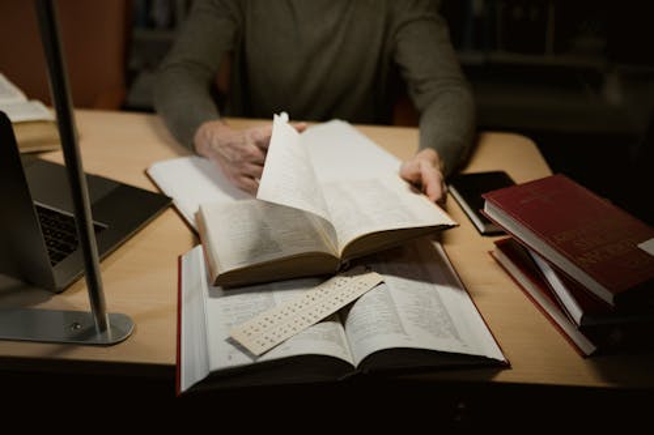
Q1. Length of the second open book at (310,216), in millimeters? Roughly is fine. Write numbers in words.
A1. Two hundred seventy-six millimetres

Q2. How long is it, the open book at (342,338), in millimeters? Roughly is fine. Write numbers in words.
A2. Three hundred thirty-five millimetres

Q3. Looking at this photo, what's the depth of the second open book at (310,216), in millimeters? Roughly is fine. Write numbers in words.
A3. One thousand one hundred twenty-six millimetres

